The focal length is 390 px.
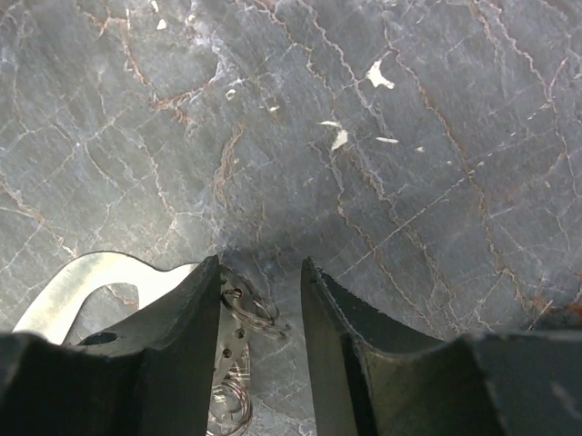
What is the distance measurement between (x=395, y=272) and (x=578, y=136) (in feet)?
0.278

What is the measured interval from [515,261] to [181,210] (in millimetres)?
136

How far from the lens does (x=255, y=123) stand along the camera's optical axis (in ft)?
0.458

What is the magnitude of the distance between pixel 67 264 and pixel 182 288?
0.069 meters

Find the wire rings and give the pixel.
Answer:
(249, 310)

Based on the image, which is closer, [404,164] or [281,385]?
[404,164]

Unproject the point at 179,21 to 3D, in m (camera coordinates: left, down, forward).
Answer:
(0.037, -0.065, 0.127)

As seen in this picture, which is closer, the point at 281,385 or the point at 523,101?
the point at 523,101

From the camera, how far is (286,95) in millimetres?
138

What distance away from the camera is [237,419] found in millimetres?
175

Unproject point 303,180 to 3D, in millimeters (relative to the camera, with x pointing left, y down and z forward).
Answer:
(-4, -14, 147)

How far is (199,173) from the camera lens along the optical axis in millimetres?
142

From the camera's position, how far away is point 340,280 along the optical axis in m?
0.161

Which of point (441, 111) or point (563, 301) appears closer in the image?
point (441, 111)

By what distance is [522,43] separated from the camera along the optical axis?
14.2cm

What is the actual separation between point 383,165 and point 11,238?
143 millimetres

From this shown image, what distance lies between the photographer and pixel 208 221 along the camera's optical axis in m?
0.148

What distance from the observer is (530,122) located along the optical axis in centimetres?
15.0
